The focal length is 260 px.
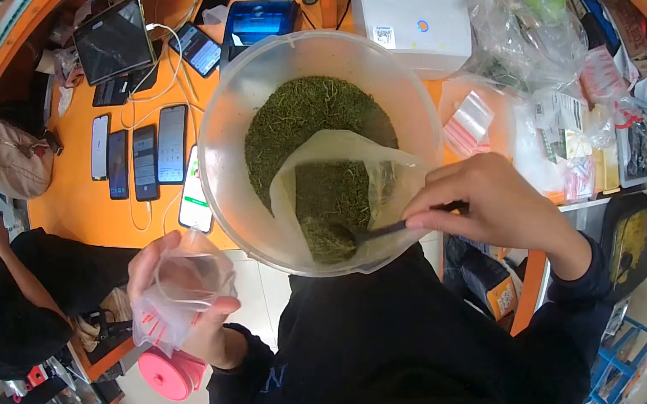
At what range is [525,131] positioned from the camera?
40.3 cm

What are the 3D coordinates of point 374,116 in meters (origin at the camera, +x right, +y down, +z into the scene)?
(0.072, -0.120, 0.348)

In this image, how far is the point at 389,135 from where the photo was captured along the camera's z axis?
34.8 cm

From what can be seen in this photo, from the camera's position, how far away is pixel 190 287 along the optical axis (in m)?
0.169

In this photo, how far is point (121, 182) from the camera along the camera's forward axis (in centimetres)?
48.0

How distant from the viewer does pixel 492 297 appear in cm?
78.6

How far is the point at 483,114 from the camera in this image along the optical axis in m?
0.431

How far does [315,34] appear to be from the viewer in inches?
9.01

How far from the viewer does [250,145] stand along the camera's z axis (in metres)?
0.347

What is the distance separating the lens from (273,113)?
13.35 inches

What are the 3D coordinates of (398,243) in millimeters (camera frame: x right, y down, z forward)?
(69, 39, 234)
